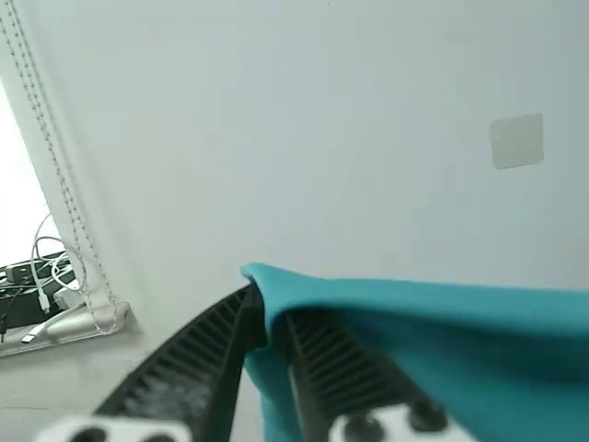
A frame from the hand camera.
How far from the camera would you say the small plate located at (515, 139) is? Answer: Close to 0.527m.
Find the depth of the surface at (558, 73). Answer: The depth is 0.509m.
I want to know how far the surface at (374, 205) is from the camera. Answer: The camera is 0.555m from the surface at (374, 205).
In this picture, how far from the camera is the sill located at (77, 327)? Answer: I'd estimate 0.609m.
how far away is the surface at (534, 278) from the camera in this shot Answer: Around 0.574m.
